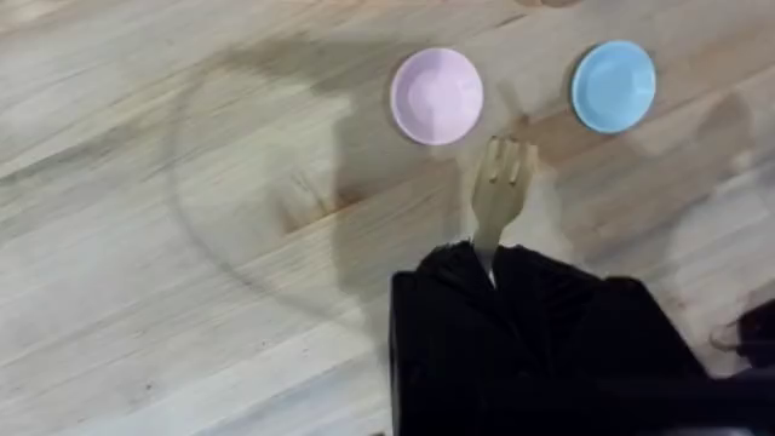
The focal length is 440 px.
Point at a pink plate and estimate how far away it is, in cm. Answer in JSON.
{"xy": [436, 97], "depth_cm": 37.7}
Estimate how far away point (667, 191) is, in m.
0.43
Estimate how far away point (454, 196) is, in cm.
40.3
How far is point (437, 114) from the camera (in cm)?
38.0
